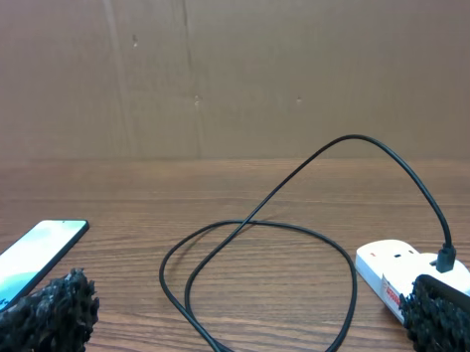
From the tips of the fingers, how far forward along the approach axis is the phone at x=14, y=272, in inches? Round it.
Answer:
8 inches.
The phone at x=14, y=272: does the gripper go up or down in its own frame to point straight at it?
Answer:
Down.
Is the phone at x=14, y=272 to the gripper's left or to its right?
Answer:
Left.
